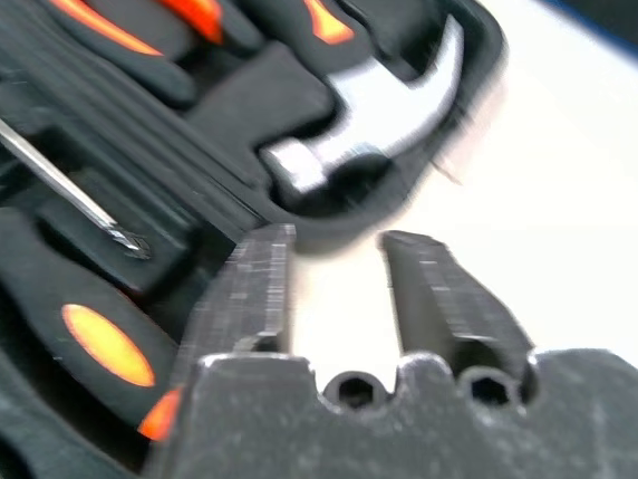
Operator: Between the surface at (175, 303) and the surface at (552, 178), which is nearer the lens?
Robot: the surface at (175, 303)
Operator: Give me the range from the camera to the surface at (562, 53).
Robot: 240 millimeters
Operator: I want to know how far the surface at (223, 165) is from the camera.
Robot: 142 millimeters
Operator: Distance between the surface at (336, 226) and the surface at (486, 371) please
Robot: 84 millimeters
Operator: Which has more distance from the camera: the surface at (336, 226) or the surface at (486, 371)?
Robot: the surface at (336, 226)
